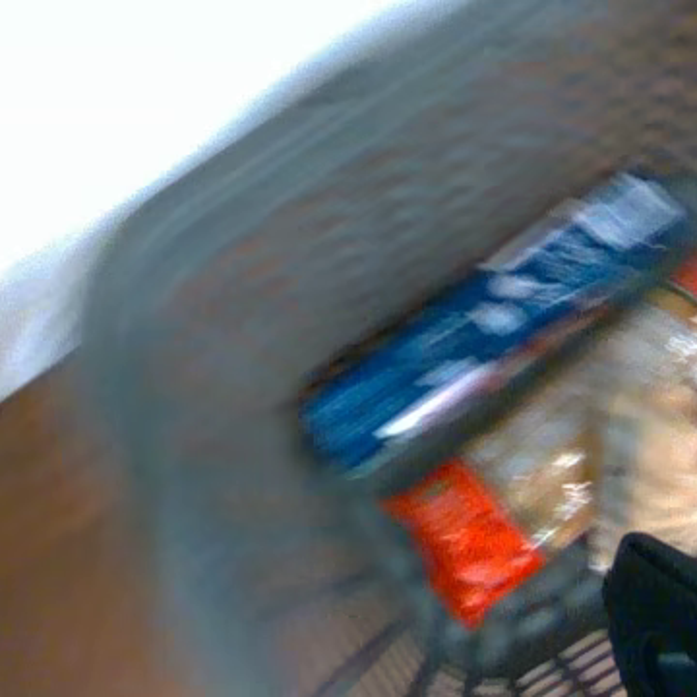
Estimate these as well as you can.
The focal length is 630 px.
Does the orange-red packet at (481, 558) come in narrower than 40 mm? Answer: No.
In this wrist photo, which way must the orange-red packet be shifted sideways to sit at the horizontal centre? Answer: Left.
